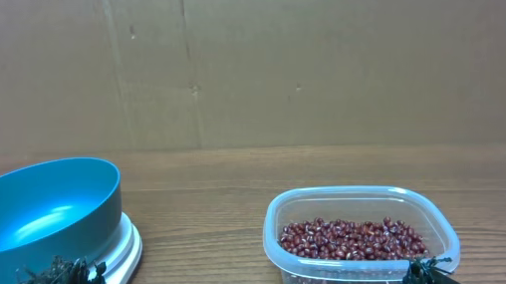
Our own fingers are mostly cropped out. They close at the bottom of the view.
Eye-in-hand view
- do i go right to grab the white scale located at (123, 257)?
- Nope
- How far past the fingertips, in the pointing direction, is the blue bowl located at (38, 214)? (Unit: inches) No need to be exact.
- In the pointing direction, the distance still to close between the jaws and the blue bowl is 10 inches.
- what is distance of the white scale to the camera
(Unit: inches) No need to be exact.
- From where the picture was taken, the white scale is about 13 inches away.
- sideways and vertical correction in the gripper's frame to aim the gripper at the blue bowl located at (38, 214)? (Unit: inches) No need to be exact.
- In the gripper frame, pointing the fingers straight at the blue bowl located at (38, 214) calls for a shift of 10 inches to the left and 6 inches down.
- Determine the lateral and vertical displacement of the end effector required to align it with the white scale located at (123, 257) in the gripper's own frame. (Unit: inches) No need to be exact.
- To center the white scale located at (123, 257) on the tool axis, the gripper moves 5 inches to the left and 6 inches down.
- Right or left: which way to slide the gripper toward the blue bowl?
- To grasp the blue bowl, the jaws have to slide left.
